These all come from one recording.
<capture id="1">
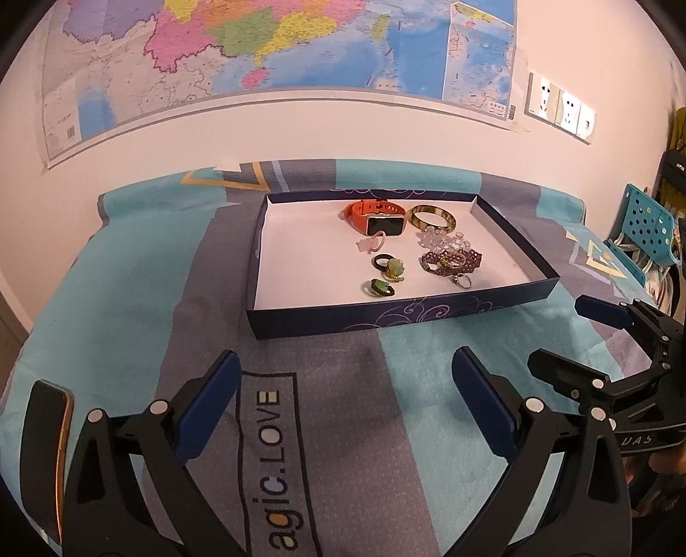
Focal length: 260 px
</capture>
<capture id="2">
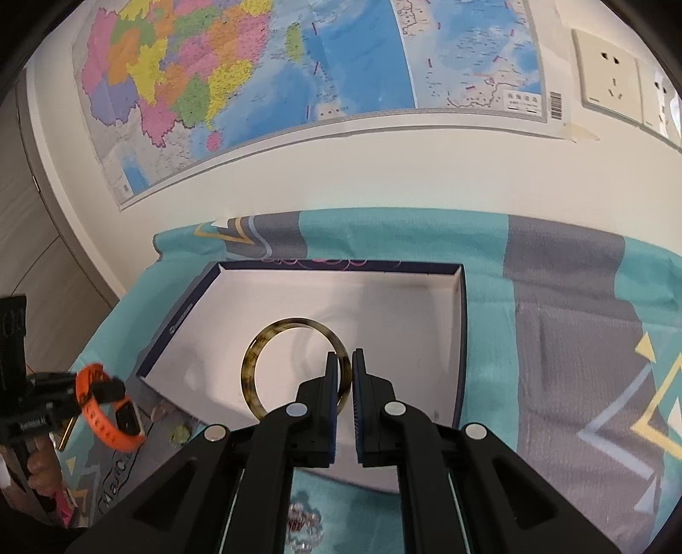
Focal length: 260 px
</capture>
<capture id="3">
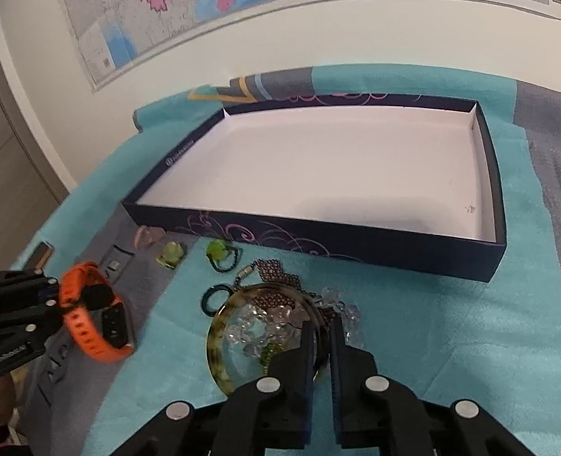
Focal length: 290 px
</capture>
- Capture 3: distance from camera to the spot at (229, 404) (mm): 64
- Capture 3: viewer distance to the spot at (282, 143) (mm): 287
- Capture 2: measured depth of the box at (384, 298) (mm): 247
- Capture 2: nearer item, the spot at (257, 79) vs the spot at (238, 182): spot at (257, 79)
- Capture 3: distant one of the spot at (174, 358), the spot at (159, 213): spot at (159, 213)
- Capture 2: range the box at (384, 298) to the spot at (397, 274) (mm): 26
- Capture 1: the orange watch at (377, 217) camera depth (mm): 275
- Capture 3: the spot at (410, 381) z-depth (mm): 106
